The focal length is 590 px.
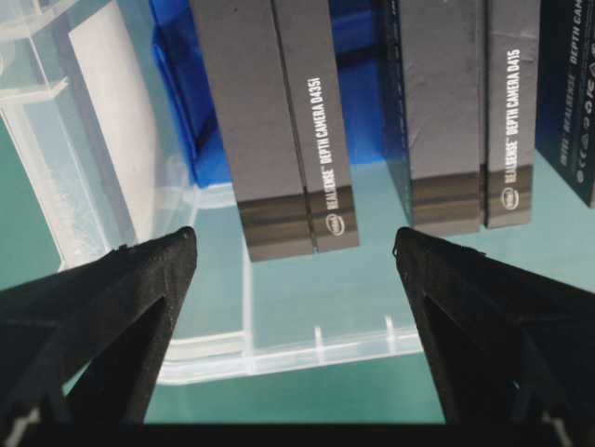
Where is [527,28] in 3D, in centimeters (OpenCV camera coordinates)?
(9.5, -7.5, 23.4)

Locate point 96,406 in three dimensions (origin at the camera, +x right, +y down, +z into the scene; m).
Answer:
(-0.040, 0.039, 0.124)

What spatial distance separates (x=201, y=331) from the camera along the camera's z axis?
25.7 cm

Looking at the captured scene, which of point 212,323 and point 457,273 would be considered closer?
point 457,273

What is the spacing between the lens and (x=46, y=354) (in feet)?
0.292

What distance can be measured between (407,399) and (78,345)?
43.6cm

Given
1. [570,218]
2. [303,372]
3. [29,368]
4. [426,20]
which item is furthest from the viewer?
[303,372]

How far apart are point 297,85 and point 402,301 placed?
10.4cm

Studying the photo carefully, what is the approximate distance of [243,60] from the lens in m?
0.230

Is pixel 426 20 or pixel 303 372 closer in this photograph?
pixel 426 20

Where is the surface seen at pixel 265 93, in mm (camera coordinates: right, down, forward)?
(-9, -50, 238)

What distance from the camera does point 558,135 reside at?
29.2cm

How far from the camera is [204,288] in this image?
0.936ft

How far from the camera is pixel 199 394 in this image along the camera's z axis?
478 mm

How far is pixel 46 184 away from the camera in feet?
0.657

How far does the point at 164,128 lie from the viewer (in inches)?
11.64

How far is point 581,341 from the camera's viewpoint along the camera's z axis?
0.089m

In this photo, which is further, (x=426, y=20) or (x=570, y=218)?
(x=570, y=218)

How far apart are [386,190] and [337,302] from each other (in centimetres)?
8.9

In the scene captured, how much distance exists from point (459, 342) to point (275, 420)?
0.392 m

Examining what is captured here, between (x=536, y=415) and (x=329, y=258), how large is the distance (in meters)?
0.203

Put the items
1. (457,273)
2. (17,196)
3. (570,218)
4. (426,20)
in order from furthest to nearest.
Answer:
(17,196), (570,218), (426,20), (457,273)

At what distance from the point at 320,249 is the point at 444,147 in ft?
0.237
